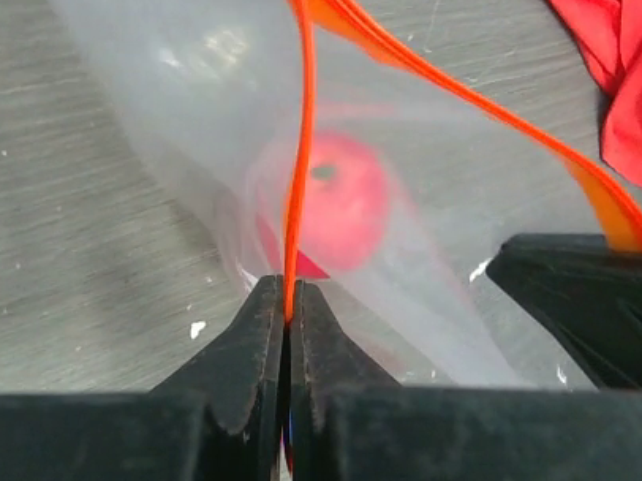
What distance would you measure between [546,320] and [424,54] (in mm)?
304

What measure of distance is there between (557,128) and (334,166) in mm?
252

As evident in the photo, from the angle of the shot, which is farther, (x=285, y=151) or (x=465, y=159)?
(x=465, y=159)

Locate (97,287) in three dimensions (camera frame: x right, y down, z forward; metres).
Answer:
(-0.111, 0.023, 0.304)

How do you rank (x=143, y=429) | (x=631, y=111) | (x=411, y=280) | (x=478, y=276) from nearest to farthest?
(x=143, y=429)
(x=411, y=280)
(x=478, y=276)
(x=631, y=111)

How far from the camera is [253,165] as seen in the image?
14.28 inches

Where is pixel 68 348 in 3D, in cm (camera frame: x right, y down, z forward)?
(-12.2, 5.2, 29.5)

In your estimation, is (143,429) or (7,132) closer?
(143,429)

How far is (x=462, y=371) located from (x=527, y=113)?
221 millimetres

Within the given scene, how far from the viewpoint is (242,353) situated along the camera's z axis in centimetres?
9.6

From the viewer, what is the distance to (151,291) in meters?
0.321

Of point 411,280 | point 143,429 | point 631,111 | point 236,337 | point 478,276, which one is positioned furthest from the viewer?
point 631,111

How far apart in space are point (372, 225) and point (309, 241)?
0.177 feet

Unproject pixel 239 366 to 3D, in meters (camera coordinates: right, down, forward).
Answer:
(-0.012, 0.018, 0.090)

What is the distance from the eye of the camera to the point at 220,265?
345 millimetres

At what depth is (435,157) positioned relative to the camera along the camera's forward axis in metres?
0.454

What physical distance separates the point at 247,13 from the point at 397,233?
6.85 inches

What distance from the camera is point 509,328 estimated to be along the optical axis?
490 mm

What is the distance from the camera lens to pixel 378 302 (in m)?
0.417

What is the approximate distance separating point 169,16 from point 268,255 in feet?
0.477

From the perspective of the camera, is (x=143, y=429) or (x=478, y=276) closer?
(x=143, y=429)

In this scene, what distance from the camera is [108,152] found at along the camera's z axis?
0.310m

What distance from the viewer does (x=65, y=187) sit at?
29.7cm
